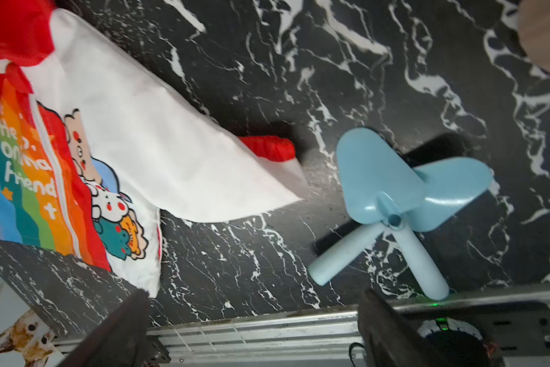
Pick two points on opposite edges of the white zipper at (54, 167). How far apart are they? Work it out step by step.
True size ≈ 28.1 cm
Edge pixels: (32, 94), (81, 257)
Size in pixels = √((81 - 32)² + (257 - 94)²) = 170 px
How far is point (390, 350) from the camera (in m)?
0.07
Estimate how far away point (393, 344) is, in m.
0.07
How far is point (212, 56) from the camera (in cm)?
25.9
